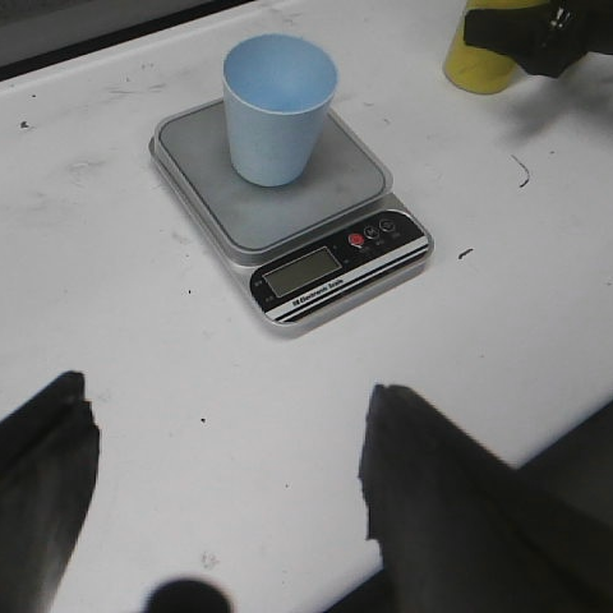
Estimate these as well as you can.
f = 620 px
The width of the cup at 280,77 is 2.6 in.
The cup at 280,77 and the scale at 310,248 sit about 4.7 in from each other.
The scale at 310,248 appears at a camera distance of 17.7 in.
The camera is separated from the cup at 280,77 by 17.0 in.
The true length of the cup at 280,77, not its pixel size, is 3.9 in.
